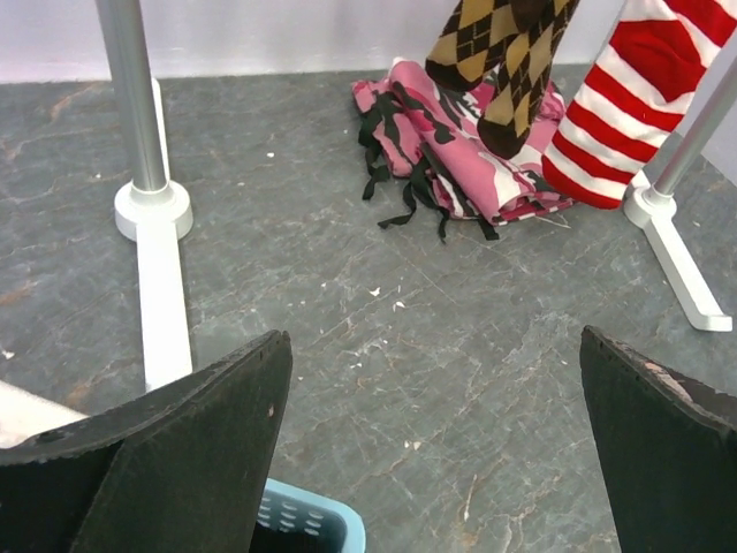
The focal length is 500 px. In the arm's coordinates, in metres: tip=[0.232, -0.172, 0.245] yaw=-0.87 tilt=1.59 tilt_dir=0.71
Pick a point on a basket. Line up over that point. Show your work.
Basket: at (336, 523)
Where the gripper would land: (348, 538)
Gap right in the picture ≈ -0.013 m
Gap up in the picture ≈ -0.011 m (measured parallel to the ground, though from here the point appears above the landing spot)
Picture right, in the arm's axes = (cos(yaw), sin(yaw)) = (cos(-0.87), sin(-0.87)) = (0.645, -0.764)
Picture up, in the arm's axes = (-sin(yaw), cos(yaw)) = (0.764, 0.645)
Move = gap right * picture right + gap up * picture up = -0.013 * (0.645, -0.764) + (-0.011) * (0.764, 0.645) = (-0.017, 0.003) m
Target = tip + move = (0.232, -0.172) + (-0.017, 0.003) = (0.215, -0.169) m
Distance to move = sqrt((-0.017)^2 + 0.003^2) = 0.017 m
Lined up before the move (within 0.02 m)? 0.017 < 0.02, so yes
